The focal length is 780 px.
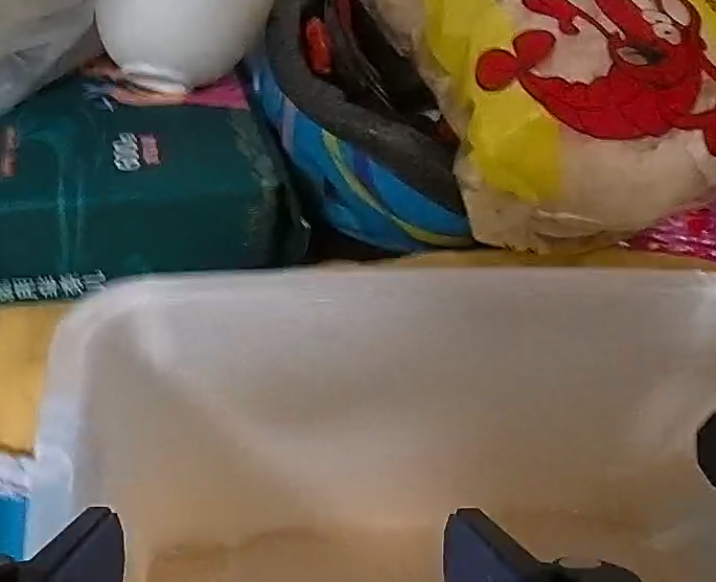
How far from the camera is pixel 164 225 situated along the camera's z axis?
0.348m

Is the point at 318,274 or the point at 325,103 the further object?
the point at 325,103

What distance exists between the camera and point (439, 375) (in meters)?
0.258

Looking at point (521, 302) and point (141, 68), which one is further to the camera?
point (141, 68)

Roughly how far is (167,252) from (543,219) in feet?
0.558

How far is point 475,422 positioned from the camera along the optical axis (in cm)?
28.1

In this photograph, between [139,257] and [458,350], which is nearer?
[458,350]

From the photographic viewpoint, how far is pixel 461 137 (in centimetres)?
34.4

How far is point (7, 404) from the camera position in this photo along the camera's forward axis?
301 mm

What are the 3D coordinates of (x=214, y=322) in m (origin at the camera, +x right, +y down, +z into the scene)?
(-0.042, 0.009, 0.224)

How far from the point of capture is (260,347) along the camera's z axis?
234 millimetres

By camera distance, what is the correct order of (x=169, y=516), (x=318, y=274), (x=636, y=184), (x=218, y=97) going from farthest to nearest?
(x=218, y=97)
(x=636, y=184)
(x=169, y=516)
(x=318, y=274)

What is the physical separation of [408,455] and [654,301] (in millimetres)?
107

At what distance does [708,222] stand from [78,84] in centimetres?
35.2

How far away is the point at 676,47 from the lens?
12.49 inches

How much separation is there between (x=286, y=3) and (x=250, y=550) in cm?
28.9

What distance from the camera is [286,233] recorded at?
381mm

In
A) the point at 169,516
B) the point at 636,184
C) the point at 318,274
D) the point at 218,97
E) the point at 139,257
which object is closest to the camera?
the point at 318,274

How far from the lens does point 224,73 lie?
0.405 metres

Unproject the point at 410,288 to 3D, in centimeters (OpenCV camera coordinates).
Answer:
(1.6, -0.1, 23.4)

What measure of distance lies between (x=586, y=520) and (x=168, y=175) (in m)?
0.249

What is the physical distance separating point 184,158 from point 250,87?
0.073 meters

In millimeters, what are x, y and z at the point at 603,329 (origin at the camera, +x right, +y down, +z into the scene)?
(85, 12, 258)
